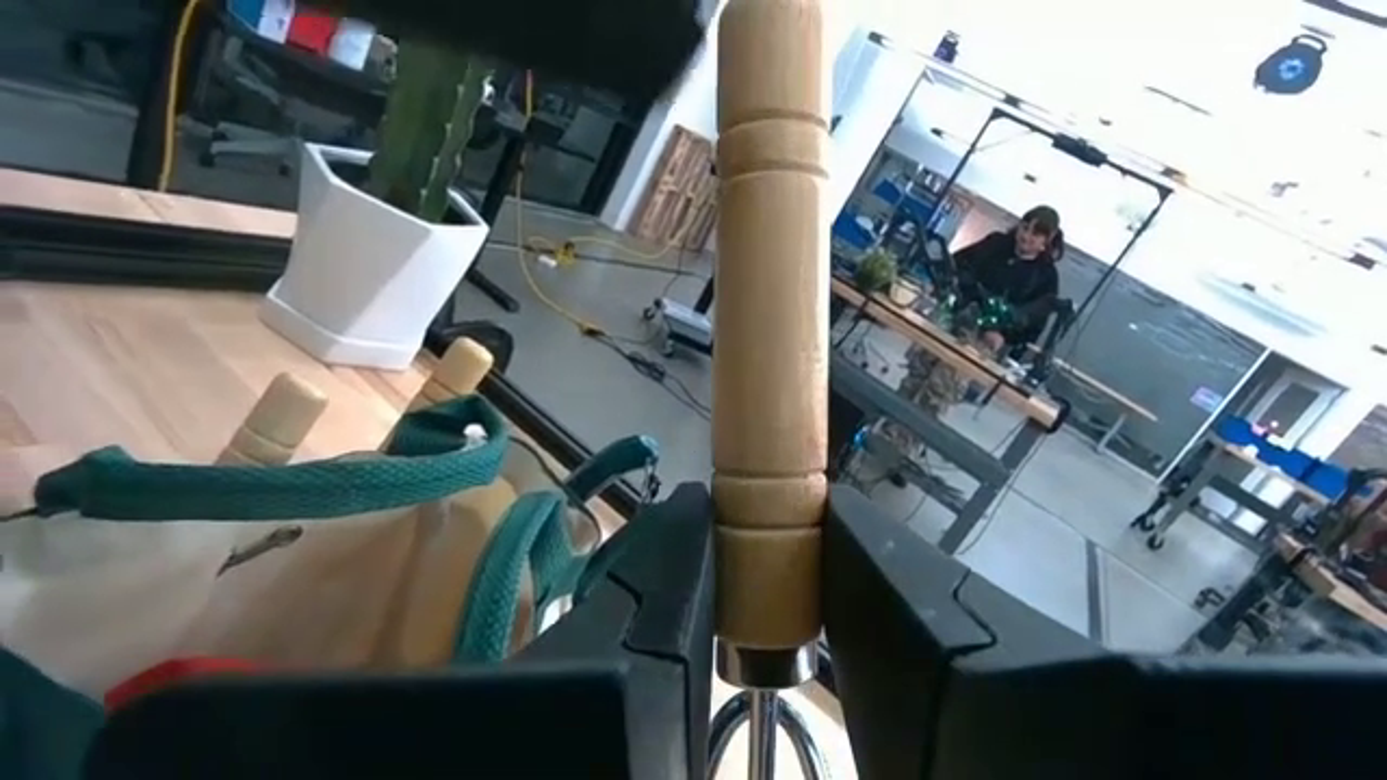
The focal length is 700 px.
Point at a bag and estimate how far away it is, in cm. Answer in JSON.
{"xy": [330, 564], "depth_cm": 24.0}
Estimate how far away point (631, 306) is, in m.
4.24
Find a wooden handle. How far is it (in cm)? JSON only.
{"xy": [772, 85], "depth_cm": 9.7}
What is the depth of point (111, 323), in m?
0.46
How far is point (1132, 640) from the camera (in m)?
3.52
